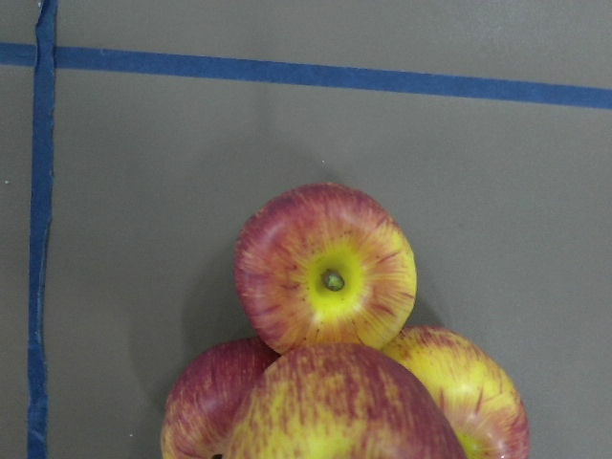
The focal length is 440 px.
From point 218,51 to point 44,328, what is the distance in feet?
0.49

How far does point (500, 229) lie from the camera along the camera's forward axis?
8.37 inches

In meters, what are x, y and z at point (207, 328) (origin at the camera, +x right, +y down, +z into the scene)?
(-0.045, 0.045, 0.206)

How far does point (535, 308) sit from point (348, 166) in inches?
4.50

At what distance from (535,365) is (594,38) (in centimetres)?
16.0

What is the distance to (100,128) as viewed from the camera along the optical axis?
0.20 meters

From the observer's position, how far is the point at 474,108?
0.21 m

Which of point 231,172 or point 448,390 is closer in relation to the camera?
point 448,390

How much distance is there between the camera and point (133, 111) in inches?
7.84

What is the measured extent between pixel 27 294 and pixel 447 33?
22.6 cm

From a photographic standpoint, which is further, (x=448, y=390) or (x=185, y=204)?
(x=185, y=204)

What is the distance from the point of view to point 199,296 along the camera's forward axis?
205 millimetres

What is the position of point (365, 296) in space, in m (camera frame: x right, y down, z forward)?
(0.021, 0.023, 0.157)

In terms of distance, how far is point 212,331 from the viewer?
0.21m

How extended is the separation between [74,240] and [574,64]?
247 millimetres

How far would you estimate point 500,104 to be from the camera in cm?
20.9

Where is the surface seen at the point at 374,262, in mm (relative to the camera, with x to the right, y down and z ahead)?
(24, 11, 157)

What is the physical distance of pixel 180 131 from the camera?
0.658ft

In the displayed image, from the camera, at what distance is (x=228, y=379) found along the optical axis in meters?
0.16

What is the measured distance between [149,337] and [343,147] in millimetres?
125

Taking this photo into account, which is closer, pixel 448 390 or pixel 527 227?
pixel 448 390
